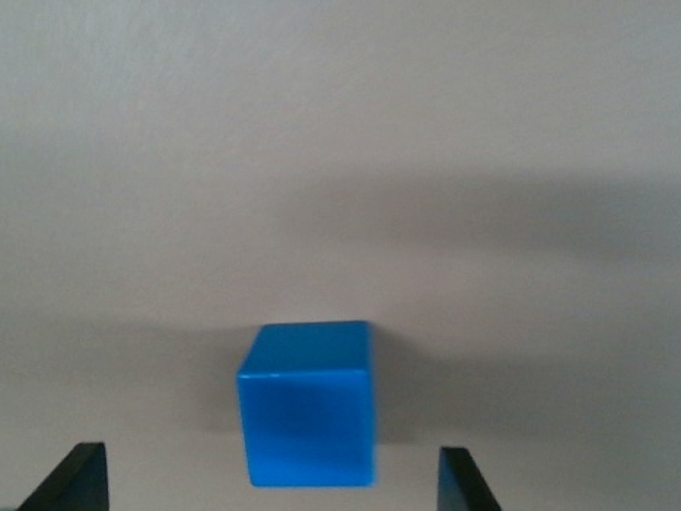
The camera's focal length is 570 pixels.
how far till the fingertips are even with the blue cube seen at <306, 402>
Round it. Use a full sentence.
Only counting the approach direction, the blue cube seen at <306, 402> is forward of the fingertip plane by 0.05 m.
